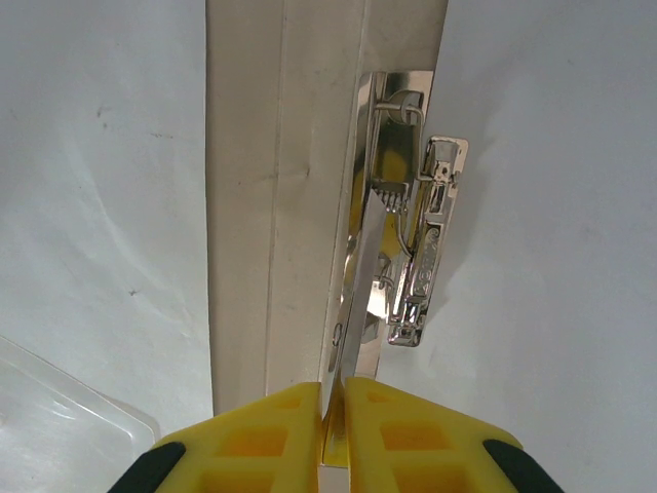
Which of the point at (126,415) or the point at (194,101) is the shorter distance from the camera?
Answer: The point at (194,101).
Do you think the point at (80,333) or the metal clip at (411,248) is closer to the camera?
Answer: The metal clip at (411,248).
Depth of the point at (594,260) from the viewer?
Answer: 0.122 metres.
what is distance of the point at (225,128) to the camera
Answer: 0.111 metres.
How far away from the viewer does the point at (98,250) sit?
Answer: 0.129 metres.
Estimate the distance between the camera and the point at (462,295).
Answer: 0.129 metres.
